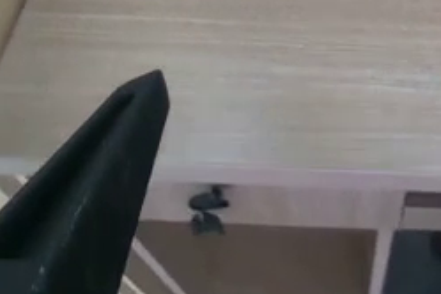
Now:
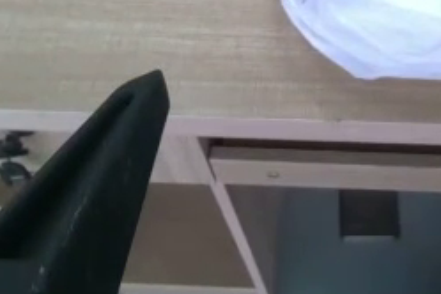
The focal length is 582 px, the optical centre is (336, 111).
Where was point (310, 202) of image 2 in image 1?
hidden
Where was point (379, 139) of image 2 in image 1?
out of view
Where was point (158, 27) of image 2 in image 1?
[372, 73]
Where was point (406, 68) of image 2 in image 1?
out of view
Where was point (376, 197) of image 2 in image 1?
out of view
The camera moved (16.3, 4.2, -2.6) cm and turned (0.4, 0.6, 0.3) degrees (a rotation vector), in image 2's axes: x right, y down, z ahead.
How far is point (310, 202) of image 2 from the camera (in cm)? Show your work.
Same point in image 1: hidden, so can't triangulate
Depth by eye ≈ 114.3 cm
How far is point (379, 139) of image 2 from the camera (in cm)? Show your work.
Same point in image 1: out of view, so can't triangulate
Depth by eye ≈ 42.9 cm
